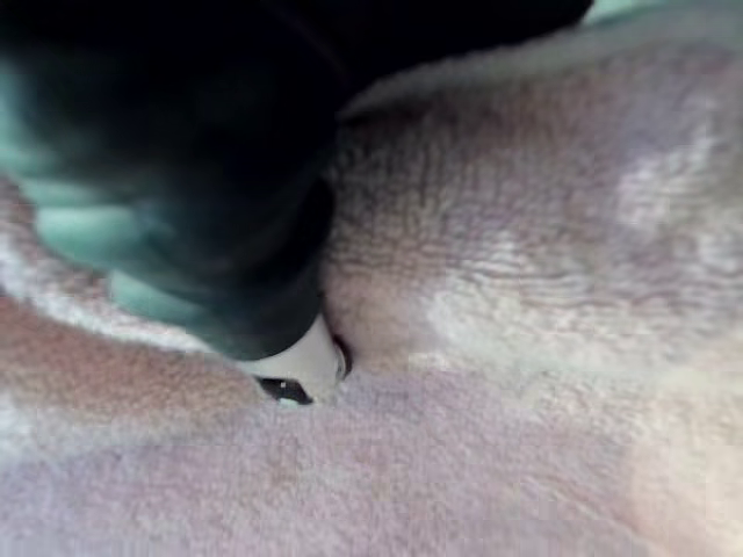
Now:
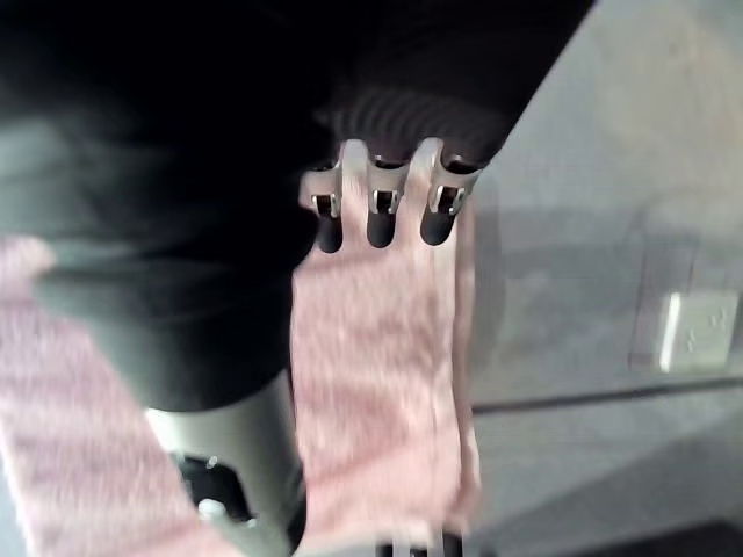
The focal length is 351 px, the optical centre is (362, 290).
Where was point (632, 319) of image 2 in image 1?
out of view
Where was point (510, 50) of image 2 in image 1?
on the gripper
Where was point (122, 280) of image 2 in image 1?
moved
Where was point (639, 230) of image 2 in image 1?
out of view
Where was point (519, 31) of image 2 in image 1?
on the gripper
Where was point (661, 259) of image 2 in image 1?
out of view
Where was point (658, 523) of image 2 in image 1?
out of view
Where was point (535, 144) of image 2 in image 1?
out of view
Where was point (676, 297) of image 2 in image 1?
out of view
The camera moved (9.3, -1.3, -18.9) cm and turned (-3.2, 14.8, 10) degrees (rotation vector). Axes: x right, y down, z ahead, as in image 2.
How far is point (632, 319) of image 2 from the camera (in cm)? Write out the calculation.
Same point in image 1: out of view, so can't triangulate
Depth by eye ≈ 39.8 cm
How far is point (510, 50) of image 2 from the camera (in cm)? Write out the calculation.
Same point in image 1: it moves with the camera, so can't triangulate
Depth by eye ≈ 6.4 cm
